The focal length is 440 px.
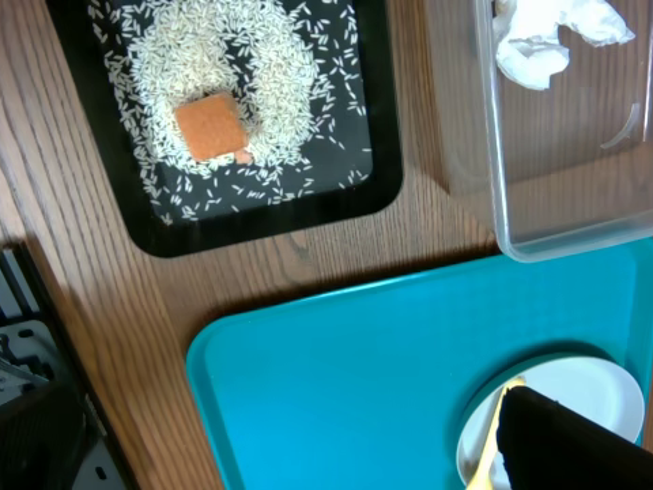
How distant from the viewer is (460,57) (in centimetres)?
27.8

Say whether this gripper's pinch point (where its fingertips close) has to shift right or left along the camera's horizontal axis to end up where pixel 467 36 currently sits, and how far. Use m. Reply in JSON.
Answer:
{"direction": "right", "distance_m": 0.087}

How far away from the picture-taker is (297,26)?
0.287m

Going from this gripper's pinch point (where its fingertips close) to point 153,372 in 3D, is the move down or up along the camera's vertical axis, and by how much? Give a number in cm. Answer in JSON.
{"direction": "down", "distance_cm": 7.4}

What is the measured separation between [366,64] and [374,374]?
25.9 centimetres

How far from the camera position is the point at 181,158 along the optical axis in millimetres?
303

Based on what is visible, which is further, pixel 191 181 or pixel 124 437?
pixel 124 437

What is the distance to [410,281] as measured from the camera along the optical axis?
36.7cm

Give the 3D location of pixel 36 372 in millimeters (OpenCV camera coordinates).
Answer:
(-222, 98, 319)

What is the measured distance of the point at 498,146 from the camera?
23.7cm

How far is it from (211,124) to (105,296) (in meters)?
0.164

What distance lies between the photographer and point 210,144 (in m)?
0.280

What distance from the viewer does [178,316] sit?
0.350 meters

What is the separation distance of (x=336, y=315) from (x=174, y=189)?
0.165 m

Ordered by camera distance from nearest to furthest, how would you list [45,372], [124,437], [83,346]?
[45,372], [83,346], [124,437]

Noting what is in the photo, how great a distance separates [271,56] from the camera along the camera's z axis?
0.290 m

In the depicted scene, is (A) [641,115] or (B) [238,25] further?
(A) [641,115]

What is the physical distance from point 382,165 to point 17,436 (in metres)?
0.288

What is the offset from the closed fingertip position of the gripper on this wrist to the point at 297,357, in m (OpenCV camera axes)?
(-0.017, 0.063, 0.286)

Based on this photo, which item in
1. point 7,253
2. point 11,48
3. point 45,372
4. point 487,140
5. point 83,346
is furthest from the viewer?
point 83,346

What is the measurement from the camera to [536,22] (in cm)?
28.2

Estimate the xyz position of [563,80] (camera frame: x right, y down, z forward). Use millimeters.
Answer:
(173, -120, 337)

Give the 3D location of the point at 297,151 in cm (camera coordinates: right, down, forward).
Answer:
(-2.2, -6.7, 31.7)

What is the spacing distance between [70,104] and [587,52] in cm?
36.5

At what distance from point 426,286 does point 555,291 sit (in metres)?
0.120

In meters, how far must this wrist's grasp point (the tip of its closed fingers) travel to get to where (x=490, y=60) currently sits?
0.200

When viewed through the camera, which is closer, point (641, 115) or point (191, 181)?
point (191, 181)
